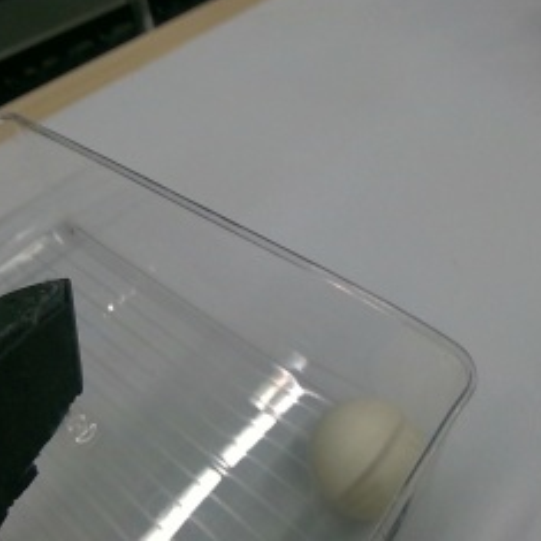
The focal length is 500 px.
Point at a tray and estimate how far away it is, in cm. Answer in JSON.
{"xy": [233, 339], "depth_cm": 24.8}
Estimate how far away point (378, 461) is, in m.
0.16
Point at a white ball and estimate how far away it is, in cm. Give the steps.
Pixel: (369, 443)
Opposite edges: (329, 501), (391, 407)
Size in pixels = sqrt((391 - 329)^2 + (501 - 407)^2) = 113 px
Real size ≈ 3.7 cm
Distance from the camera = focal length * real size / size in pixels = 500 * 3.7 / 113 = 16.4 cm
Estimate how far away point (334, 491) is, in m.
0.16
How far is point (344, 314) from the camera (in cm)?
25.4
